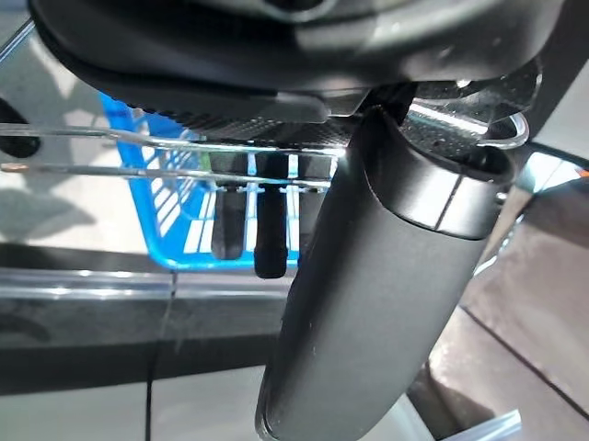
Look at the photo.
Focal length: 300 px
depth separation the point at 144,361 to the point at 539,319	163mm
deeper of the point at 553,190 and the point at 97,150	the point at 553,190
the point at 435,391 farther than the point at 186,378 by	352mm
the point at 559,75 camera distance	662mm
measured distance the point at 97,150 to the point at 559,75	977mm
